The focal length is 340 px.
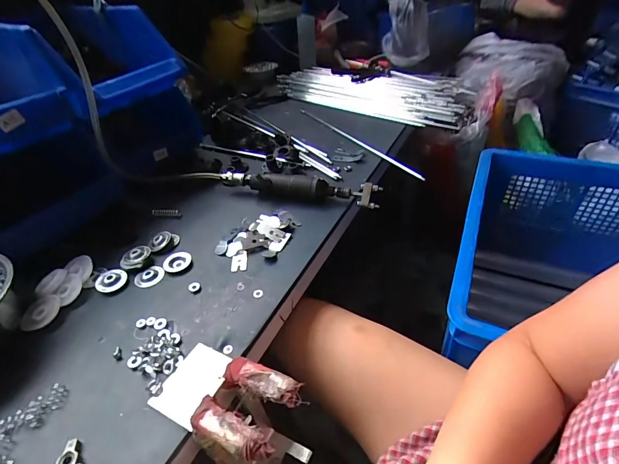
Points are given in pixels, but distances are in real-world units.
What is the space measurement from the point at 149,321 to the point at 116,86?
453 millimetres

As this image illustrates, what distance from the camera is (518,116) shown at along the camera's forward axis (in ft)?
3.288

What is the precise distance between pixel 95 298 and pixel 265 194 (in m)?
0.304

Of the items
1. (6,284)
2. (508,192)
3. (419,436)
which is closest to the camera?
(419,436)

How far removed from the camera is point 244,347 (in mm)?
384

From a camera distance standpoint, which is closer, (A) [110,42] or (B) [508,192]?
(A) [110,42]

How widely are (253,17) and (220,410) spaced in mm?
1562

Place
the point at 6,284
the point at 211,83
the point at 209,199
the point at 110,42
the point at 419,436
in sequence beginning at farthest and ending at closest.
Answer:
the point at 211,83 → the point at 110,42 → the point at 209,199 → the point at 6,284 → the point at 419,436

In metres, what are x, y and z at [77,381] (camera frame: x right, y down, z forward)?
(-0.246, 0.159, 0.363)

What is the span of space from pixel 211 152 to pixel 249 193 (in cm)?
24.6

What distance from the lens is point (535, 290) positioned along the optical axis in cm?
87.8

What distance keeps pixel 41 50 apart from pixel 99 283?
0.341 meters

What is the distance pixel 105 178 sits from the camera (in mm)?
549

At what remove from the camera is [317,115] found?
948mm

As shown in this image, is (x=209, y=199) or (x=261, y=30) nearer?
(x=209, y=199)

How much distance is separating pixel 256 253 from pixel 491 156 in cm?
59.4

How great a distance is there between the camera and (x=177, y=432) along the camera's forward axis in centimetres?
31.3

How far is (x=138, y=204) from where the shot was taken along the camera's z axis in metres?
0.590

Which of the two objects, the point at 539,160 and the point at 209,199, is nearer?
the point at 209,199

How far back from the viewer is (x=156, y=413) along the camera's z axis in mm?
327

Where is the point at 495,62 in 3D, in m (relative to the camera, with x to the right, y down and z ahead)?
(0.553, -0.504, 1.015)

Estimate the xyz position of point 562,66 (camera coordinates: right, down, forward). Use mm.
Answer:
(775, -505, 1045)

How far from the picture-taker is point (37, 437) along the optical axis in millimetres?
326
